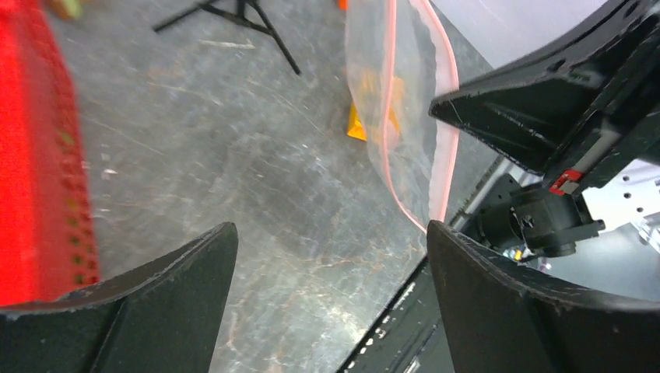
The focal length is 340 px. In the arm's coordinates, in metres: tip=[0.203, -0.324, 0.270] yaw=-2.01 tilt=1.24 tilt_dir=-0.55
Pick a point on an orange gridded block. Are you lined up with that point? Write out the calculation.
Orange gridded block: at (49, 266)
Where the gripper would land if lowered straight down: (262, 277)
Error right in the picture ≈ -0.135 m
Error up in the picture ≈ -0.011 m (measured in the arm's xy plane; from this camera angle, the point appears above the landing spot)
Picture right, in the arm's axes = (cos(yaw), sin(yaw)) = (cos(-2.01), sin(-2.01)) = (-0.425, -0.905)
Picture up, in the arm's axes = (-sin(yaw), cos(yaw)) = (0.905, -0.425)
Move = error right × picture right + error up × picture up = -0.135 × (-0.425, -0.905) + (-0.011) × (0.905, -0.425) = (0.047, 0.127) m
Goal = tip + move = (0.203, -0.324) + (0.047, 0.127) = (0.250, -0.197) m
Length of the move = √(0.047² + 0.127²) = 0.135 m
Lined up (within 0.02 m)? 0.135 ≥ 0.02, so no
